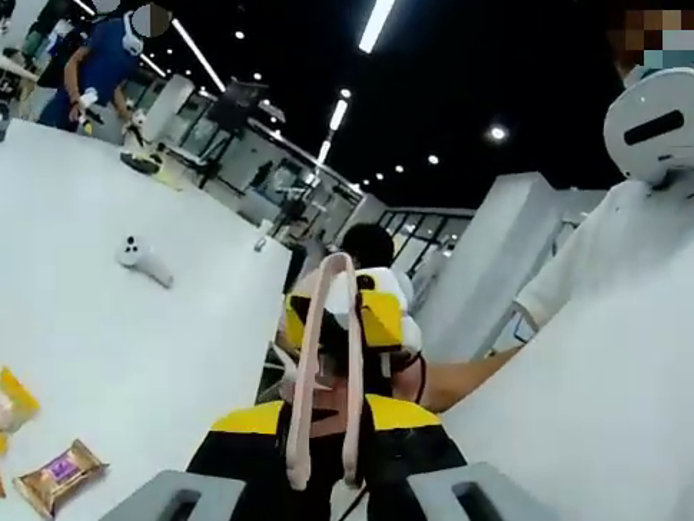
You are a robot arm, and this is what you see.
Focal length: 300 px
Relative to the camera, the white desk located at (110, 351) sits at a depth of 26.8 cm.
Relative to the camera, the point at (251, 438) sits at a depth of 7.9 cm.
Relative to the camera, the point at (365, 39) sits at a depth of 217.5 cm.
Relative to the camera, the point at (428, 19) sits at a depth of 189.9 cm.
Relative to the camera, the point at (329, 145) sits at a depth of 514.3 cm.
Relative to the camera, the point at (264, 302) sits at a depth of 77.4 cm.
